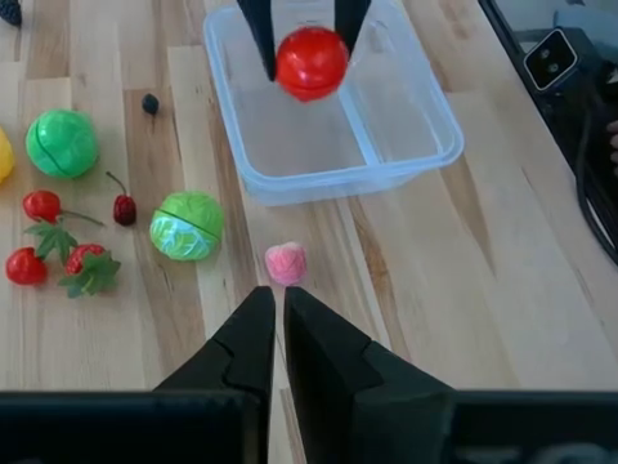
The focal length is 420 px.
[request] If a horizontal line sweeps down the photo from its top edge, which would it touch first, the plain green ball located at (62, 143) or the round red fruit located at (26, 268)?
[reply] the plain green ball
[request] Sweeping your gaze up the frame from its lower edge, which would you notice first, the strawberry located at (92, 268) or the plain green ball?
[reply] the strawberry
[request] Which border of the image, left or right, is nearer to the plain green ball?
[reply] left
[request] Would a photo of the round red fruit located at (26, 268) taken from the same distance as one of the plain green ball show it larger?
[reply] no
